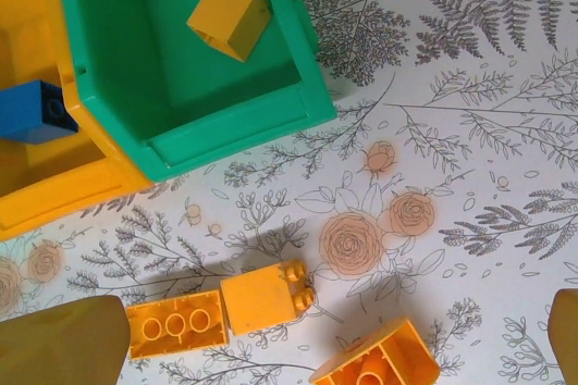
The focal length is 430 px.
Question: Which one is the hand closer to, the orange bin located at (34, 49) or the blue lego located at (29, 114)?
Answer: the blue lego

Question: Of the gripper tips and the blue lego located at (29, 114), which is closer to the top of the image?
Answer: the blue lego located at (29, 114)

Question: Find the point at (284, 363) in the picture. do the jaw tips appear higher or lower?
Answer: higher

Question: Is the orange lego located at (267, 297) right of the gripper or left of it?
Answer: left

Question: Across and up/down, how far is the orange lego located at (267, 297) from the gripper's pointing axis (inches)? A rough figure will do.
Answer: 1 inch to the left, 4 inches down

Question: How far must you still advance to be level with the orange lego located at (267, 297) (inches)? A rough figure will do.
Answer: 4 inches

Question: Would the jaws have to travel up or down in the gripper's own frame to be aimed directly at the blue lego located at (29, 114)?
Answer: down

